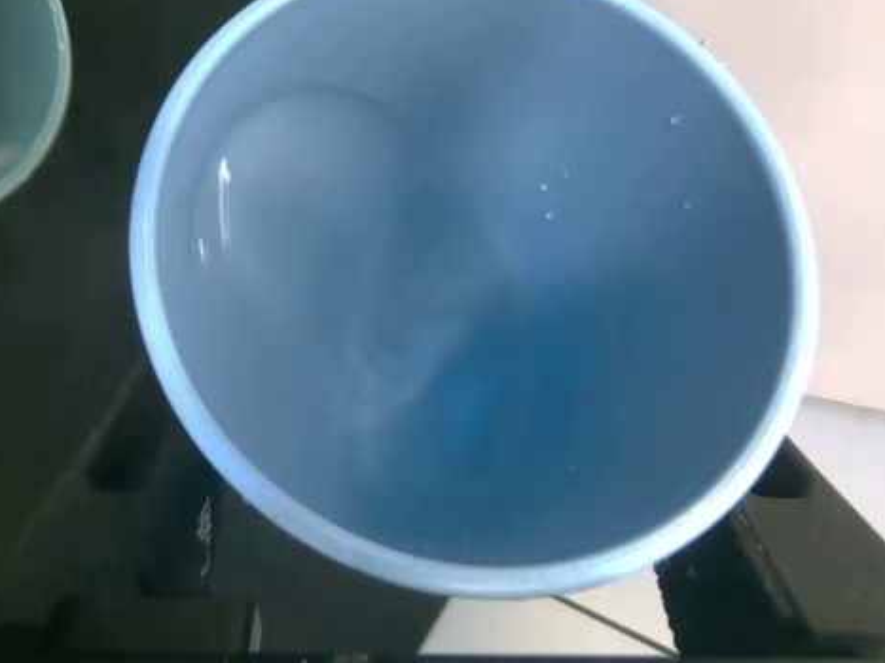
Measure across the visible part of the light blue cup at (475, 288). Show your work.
Real size ≈ 8.2 cm
Edge pixels: (133, 288), (813, 288)
Apparent size = 813 - 133 = 680 px
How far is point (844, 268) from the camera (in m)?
0.390
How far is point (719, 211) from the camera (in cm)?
9.0
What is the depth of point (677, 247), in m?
0.098
